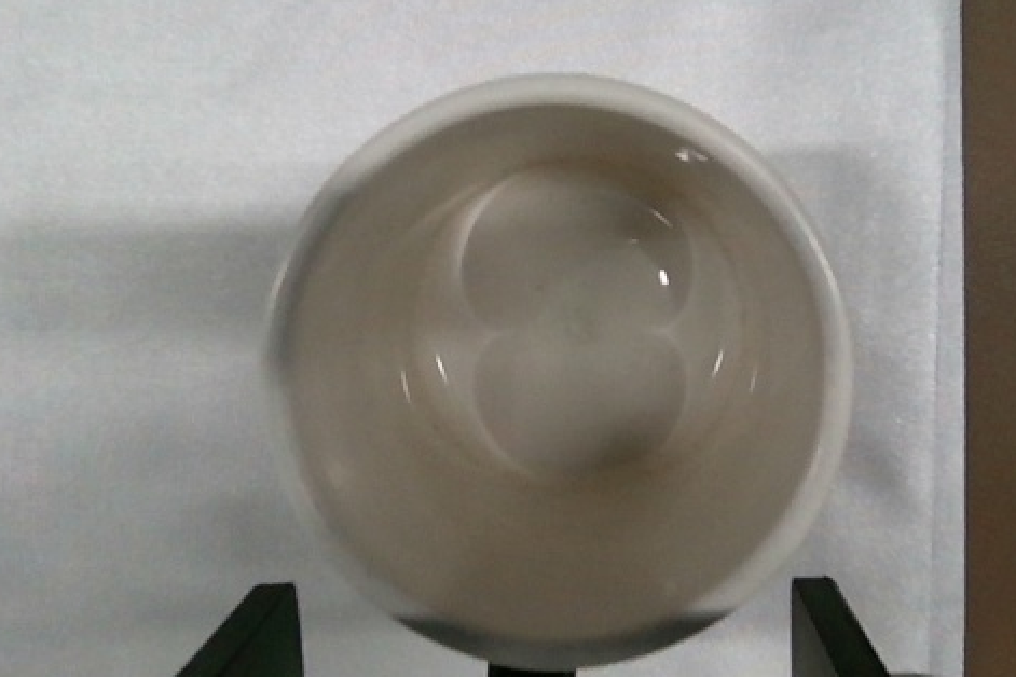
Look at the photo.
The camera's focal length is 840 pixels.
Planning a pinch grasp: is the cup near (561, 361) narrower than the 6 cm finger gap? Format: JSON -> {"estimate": false}
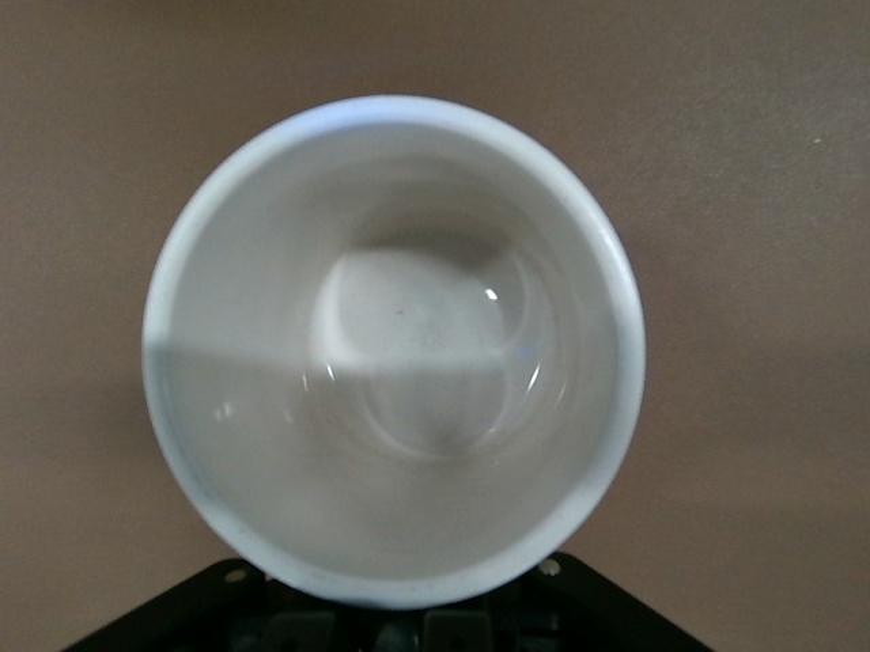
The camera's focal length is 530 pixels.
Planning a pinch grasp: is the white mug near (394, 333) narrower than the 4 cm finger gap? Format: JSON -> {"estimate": false}
